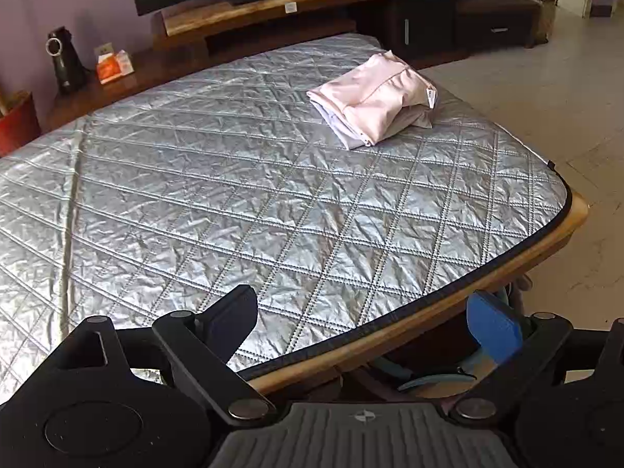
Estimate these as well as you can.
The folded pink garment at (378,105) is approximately 15.2 cm in width.
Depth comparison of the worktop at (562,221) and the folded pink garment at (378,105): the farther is the folded pink garment.
